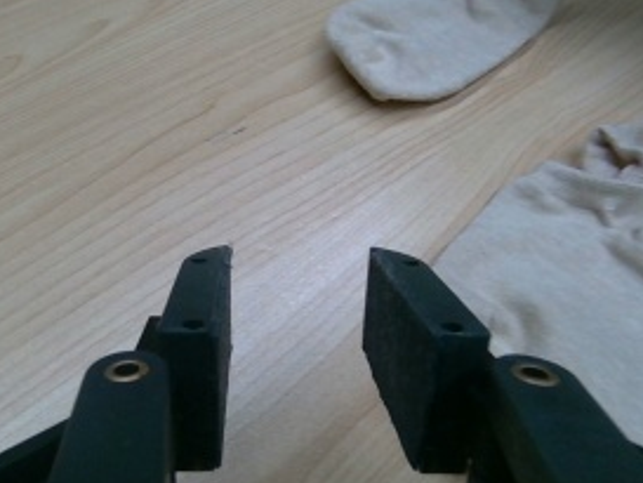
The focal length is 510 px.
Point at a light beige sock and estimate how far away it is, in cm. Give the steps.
Location: (420, 36)
Endpoints: (330, 40), (526, 40)
Span in the image = 526 - 330 = 196 px
Actual span ≈ 10.3 cm
Distance = focal length × actual span / span in the image = 510 × 10.3 / 196 = 26.8 cm
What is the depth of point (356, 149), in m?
0.212
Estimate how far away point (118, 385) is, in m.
0.067
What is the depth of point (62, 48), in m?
0.255
